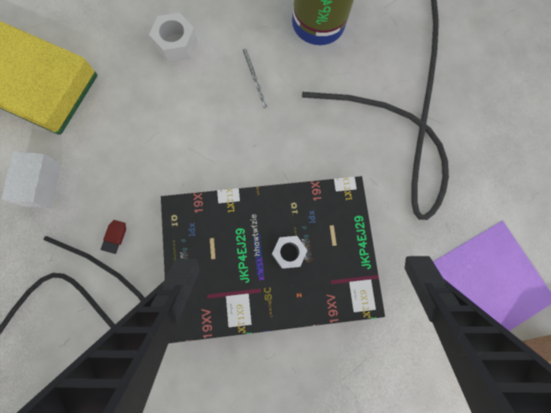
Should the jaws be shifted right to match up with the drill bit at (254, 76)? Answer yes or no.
No.
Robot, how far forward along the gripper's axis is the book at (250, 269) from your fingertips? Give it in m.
0.124
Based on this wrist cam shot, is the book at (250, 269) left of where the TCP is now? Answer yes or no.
Yes.
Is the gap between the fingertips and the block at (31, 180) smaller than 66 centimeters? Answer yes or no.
Yes.
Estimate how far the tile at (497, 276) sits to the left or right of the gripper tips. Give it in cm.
right 18.9
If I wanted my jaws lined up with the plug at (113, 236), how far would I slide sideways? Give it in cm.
left 16.5
